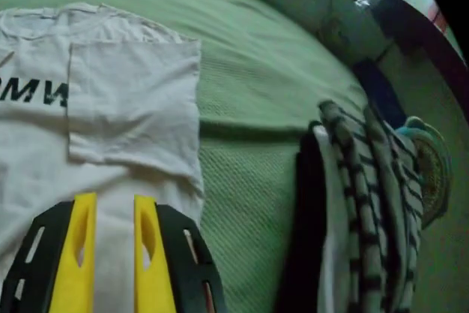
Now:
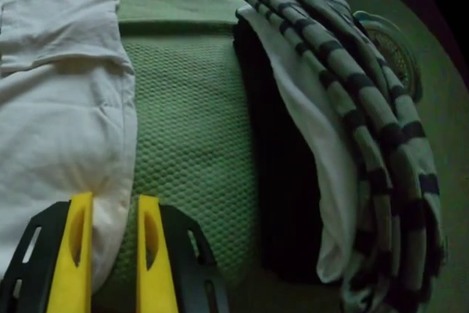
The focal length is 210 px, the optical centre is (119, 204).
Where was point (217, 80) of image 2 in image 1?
[273, 208]
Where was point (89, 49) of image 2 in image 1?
[164, 156]
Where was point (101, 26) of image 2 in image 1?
[181, 127]
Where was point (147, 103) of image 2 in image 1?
[207, 233]
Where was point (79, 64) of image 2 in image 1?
[152, 172]
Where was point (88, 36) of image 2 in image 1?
[166, 137]
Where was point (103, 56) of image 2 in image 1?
[178, 170]
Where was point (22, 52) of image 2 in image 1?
[94, 136]
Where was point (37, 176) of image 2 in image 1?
[100, 298]
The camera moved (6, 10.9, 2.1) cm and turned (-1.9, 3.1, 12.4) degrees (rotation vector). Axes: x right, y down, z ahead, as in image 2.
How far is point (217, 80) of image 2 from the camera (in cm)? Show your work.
In image 1: (273, 208)
Lens distortion: too large to triangulate
Depth by eye ≈ 21.6 cm
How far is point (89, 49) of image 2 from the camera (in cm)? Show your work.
In image 1: (164, 156)
Lens distortion: too large to triangulate
Depth by eye ≈ 20.2 cm
